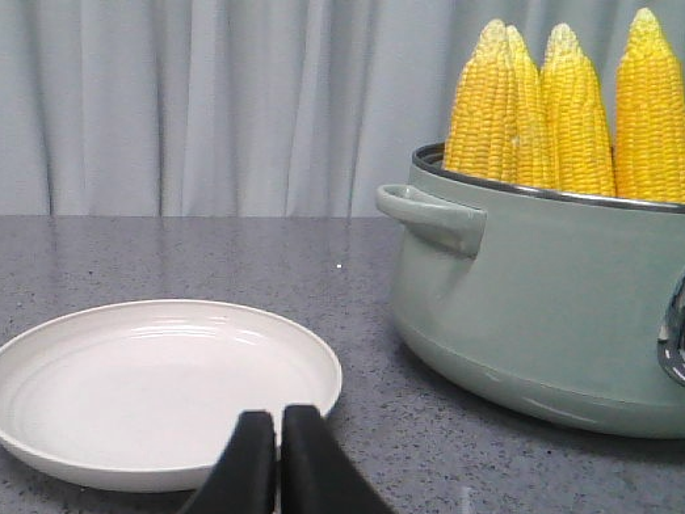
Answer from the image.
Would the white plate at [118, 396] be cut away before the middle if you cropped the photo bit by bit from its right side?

no

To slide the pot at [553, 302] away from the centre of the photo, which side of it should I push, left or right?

left

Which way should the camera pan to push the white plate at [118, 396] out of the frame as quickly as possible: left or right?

right

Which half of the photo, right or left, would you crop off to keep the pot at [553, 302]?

left

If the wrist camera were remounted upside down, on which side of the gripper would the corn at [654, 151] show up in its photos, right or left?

left

